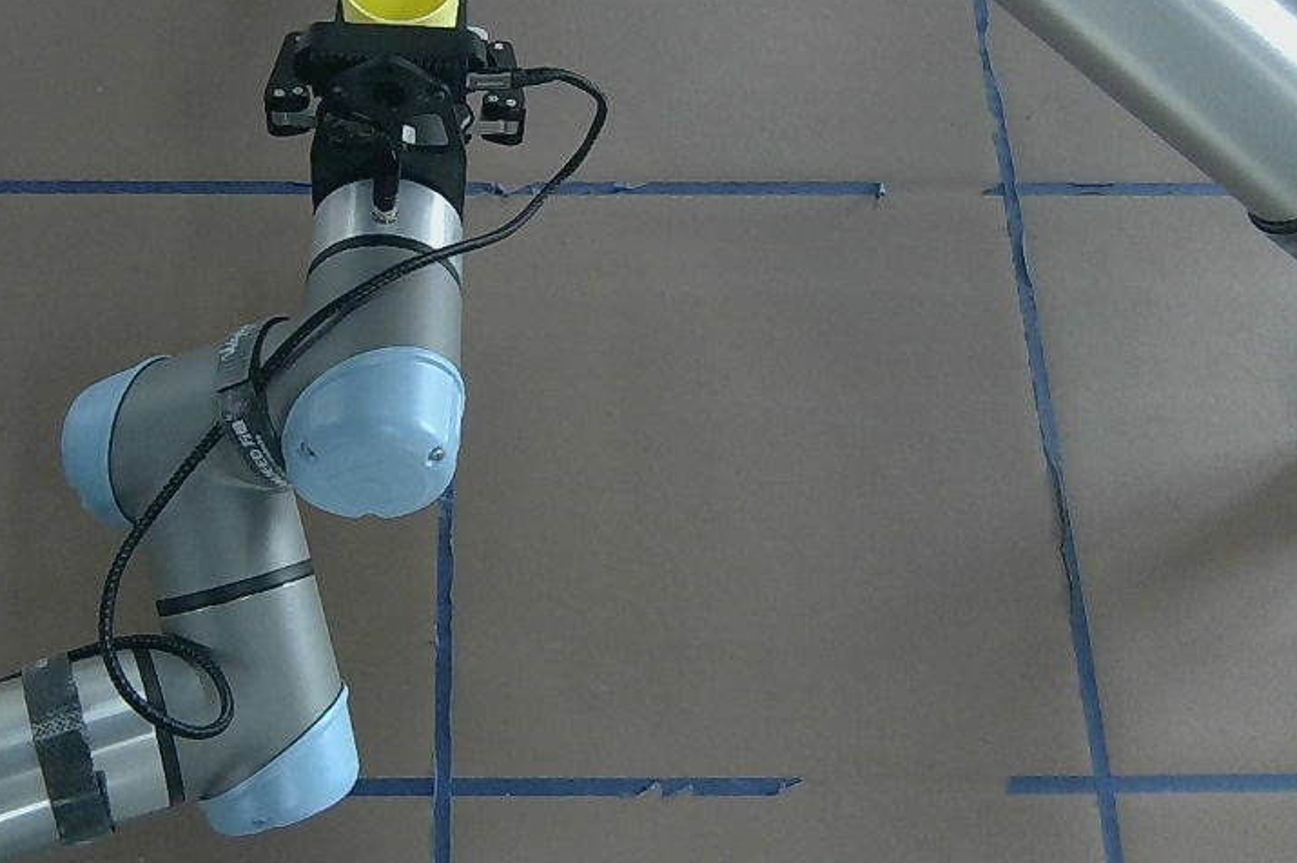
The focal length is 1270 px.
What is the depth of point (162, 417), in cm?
57.8
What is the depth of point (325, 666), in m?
0.59
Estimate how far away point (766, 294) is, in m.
0.87
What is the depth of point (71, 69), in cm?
93.0
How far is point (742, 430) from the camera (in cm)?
83.5
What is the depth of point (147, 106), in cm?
92.1
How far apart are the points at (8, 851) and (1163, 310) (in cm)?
77.9
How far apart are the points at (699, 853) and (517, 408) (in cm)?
29.3
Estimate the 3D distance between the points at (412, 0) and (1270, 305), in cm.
62.5
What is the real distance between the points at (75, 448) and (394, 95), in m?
0.22
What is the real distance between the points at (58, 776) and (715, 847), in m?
0.40
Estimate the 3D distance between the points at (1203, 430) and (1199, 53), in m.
0.54
